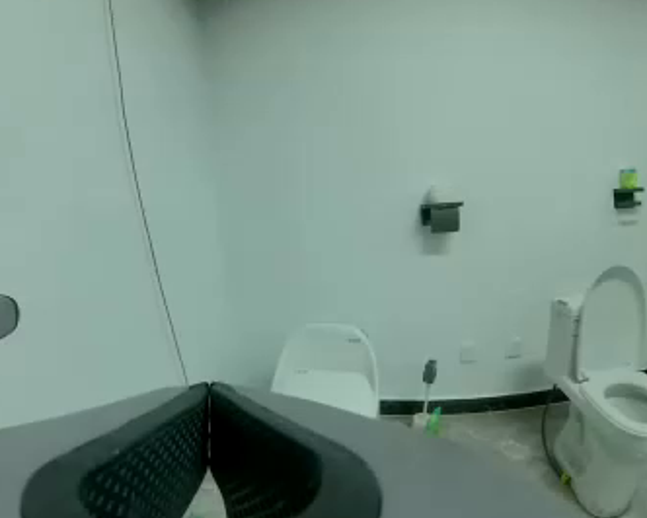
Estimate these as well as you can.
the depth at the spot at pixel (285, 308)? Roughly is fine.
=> ~162 cm.
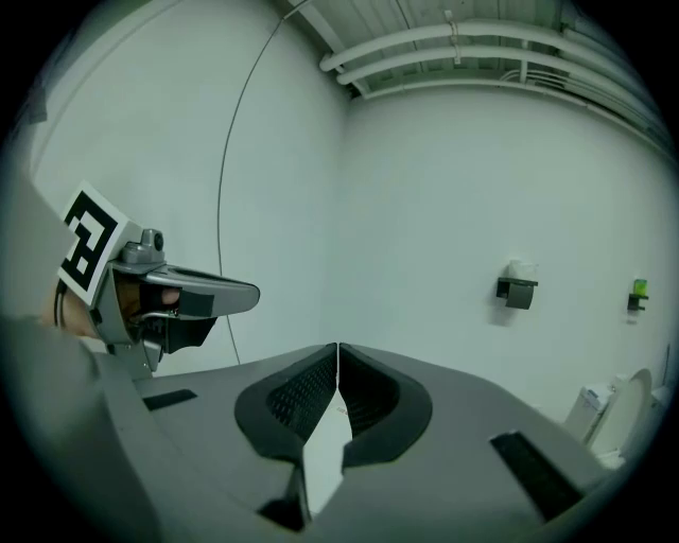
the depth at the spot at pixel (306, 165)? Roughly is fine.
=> ~84 cm.
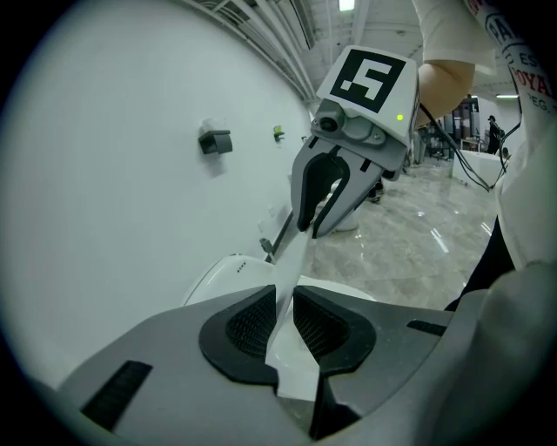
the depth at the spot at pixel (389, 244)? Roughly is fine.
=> ~96 cm.
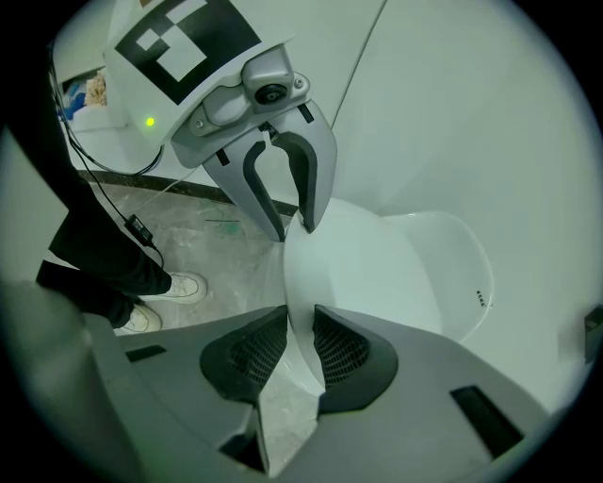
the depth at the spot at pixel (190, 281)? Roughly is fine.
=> ~41 cm.
